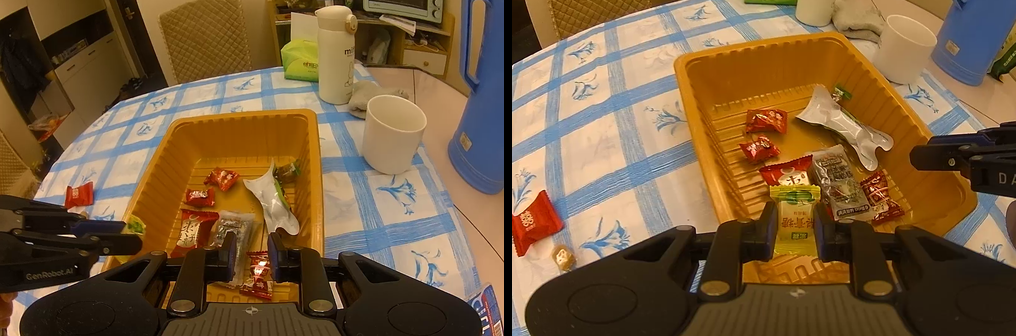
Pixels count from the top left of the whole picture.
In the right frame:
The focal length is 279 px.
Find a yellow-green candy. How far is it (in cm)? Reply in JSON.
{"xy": [795, 222], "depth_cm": 14.2}
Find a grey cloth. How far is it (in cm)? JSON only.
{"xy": [856, 18], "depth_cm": 46.9}
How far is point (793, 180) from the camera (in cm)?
24.2
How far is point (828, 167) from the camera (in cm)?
26.6
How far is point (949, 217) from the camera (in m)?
0.205
